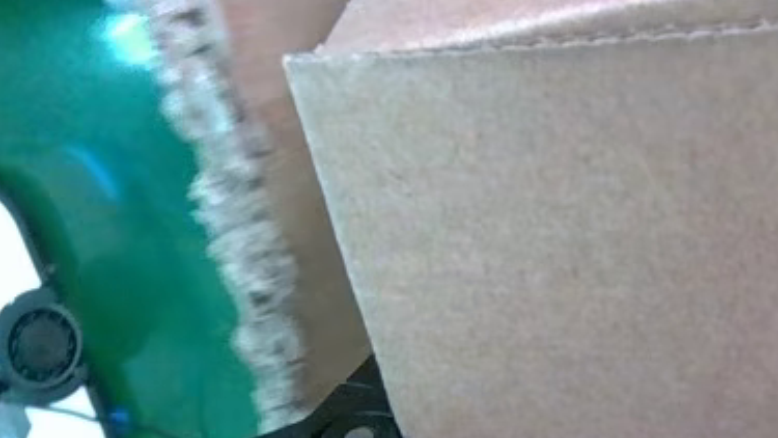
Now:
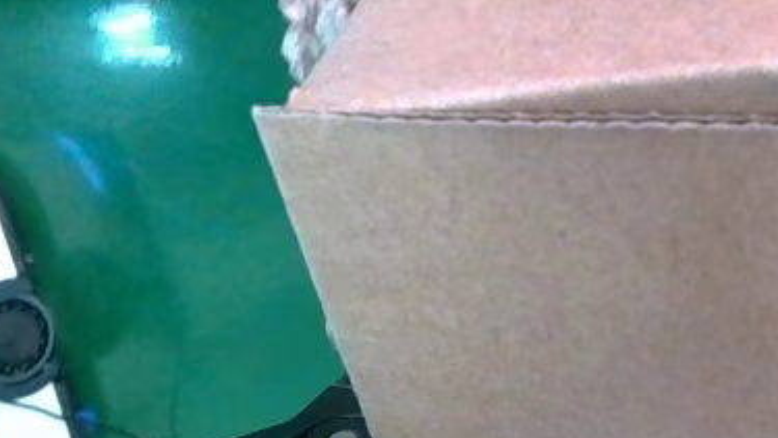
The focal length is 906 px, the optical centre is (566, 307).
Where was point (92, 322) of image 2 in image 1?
[116, 326]
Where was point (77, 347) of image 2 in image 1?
[104, 351]
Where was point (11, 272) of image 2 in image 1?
[35, 283]
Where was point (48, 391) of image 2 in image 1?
[80, 394]
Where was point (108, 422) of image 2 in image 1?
[140, 421]
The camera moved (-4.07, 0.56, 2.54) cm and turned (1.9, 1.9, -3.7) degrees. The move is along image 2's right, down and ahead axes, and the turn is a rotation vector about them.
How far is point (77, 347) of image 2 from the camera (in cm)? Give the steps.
Match in image 1: (104, 351)
Lens distortion: small
Without the rotation = (104, 351) rotated by (-1.9, -1.9, 3.7) degrees = (62, 351)
Parallax in x = 62 - 77 = -15 px
Pixels from centre = 62 - 566 = -504 px
Depth = (focal length * move right - pixels from centre * move ahead) / parallax = (906 * (-4.07) - (-504) * 2.54) / (-15) = (-3687.42 - (-1280.16)) / (-15) = -2407.26 / (-15) = 160.5 cm
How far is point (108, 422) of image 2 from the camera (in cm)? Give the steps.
Match in image 1: (140, 421)
Lens distortion: small
Without the rotation = (140, 421) rotated by (-1.9, -1.9, 3.7) degrees = (93, 424)
Parallax in x = 93 - 108 = -15 px
Pixels from centre = 93 - 566 = -473 px
Depth = (focal length * move right - pixels from centre * move ahead) / parallax = (906 * (-4.07) - (-473) * 2.54) / (-15) = (-3687.42 - (-1201.42)) / (-15) = -2486 / (-15) = 165.7 cm
